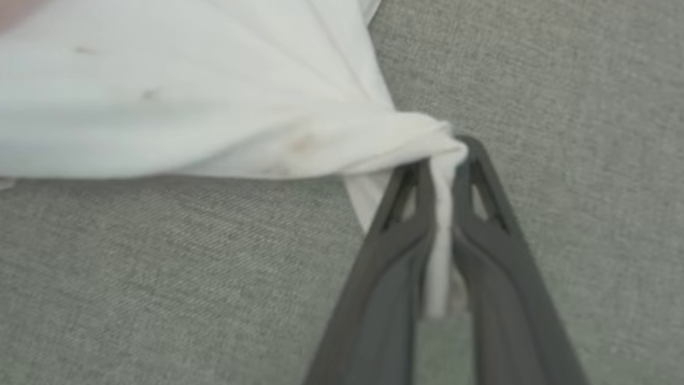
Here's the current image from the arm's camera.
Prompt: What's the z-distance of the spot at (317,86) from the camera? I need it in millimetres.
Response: Around 131 millimetres.

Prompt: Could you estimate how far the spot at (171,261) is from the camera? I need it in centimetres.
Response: Somewhere near 14.9 centimetres.

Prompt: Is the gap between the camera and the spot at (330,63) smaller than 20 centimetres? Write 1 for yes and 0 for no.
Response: 1

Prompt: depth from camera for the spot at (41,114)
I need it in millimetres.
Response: Around 138 millimetres.

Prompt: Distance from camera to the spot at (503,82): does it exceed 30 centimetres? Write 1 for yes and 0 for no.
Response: 0

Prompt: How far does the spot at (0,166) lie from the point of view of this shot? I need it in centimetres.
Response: 14.4 centimetres from the camera.

